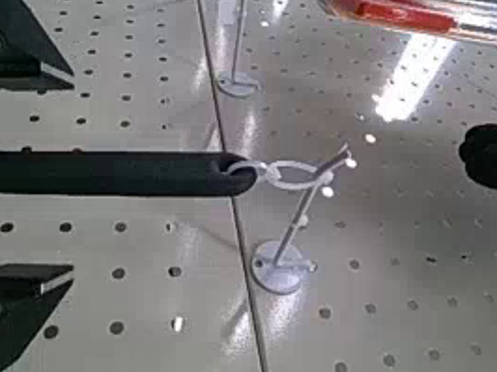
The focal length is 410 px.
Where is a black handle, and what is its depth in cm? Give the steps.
Position in the image: (148, 174)
Opposite edges: (107, 194), (108, 151)
Size in pixels = sqrt((108 - 107)**2 + (194 - 151)**2) = 43 px
Actual size ~ 1.6 cm
Distance = focal length * actual size / size in pixels = 410 * 1.6 / 43 = 15.3 cm
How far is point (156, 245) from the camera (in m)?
0.227
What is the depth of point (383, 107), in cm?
38.0
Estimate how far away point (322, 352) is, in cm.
20.9
